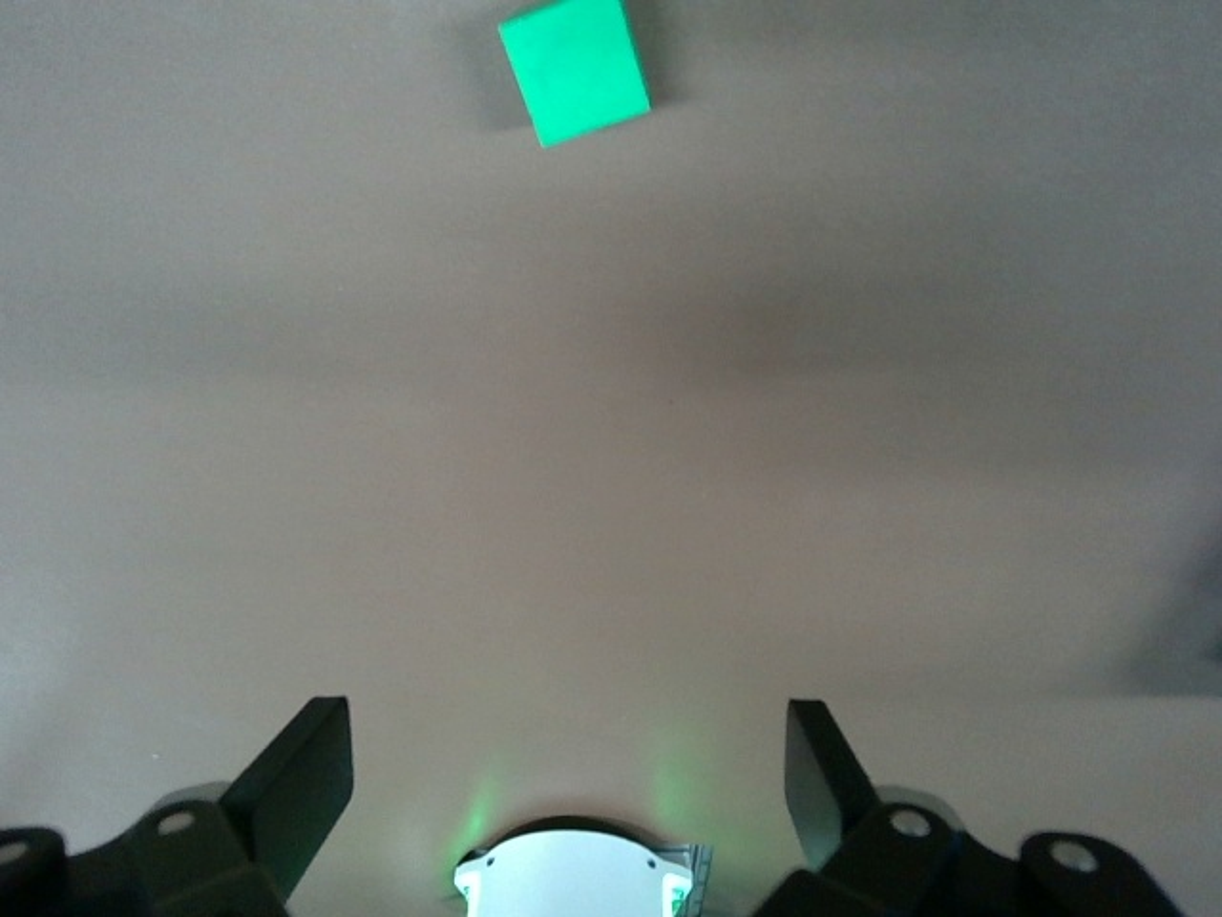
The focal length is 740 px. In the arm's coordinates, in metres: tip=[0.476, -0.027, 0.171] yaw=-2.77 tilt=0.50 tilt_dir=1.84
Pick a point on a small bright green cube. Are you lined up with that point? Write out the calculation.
Small bright green cube: pixel (569, 48)
Where the gripper would land: (610, 379)
Gap right in the image: about -0.006 m
Gap up in the image: about 0.126 m
Image right, in the arm's axes = (cos(yaw), sin(yaw)) = (cos(-2.77), sin(-2.77)) = (-0.932, -0.363)
Image up, in the arm's axes = (-sin(yaw), cos(yaw)) = (0.363, -0.932)
Move = gap right * image right + gap up * image up = -0.006 * (-0.932, -0.363) + 0.126 * (0.363, -0.932) = (0.051, -0.115) m
Target = tip + move = (0.476, -0.027) + (0.051, -0.115) = (0.527, -0.142) m
Length of the move = sqrt(0.051^2 + (-0.115)^2) = 0.126 m
Lined up (within 0.02 m)? 0.126 >= 0.02, so no
